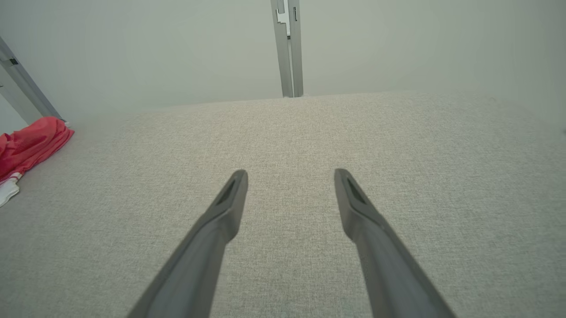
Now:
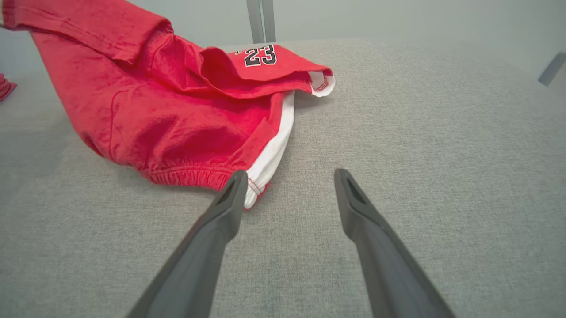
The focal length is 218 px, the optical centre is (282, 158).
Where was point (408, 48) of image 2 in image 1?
[437, 107]
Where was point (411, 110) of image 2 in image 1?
[446, 180]
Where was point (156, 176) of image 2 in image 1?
hidden
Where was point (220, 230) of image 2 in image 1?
on the gripper
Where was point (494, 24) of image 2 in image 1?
[521, 70]
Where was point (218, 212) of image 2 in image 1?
on the gripper
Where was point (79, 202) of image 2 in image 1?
[130, 263]
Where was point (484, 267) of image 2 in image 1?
out of view
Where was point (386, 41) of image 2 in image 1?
[414, 98]
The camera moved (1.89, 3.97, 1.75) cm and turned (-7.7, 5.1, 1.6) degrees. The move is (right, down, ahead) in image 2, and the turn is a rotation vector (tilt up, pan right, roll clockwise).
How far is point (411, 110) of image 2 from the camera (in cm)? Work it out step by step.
In image 1: (446, 180)
Lens distortion: small
Corrected for the turn = (446, 180) rotated by (7.7, -5.1, -1.6) degrees = (417, 146)
Parallax in y = 146 - 110 = 36 px
Pixels from centre = 146 - 158 = -12 px
Depth = (focal length * move down - pixels from centre * move ahead) / parallax = (218 * 3.97 - (-12) * 1.75) / 36 = (865.46 - (-21)) / 36 = 886.46 / 36 = 24.6 cm
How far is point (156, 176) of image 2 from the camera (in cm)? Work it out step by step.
In image 1: hidden, so can't triangulate
Depth by eye ≈ 18.7 cm
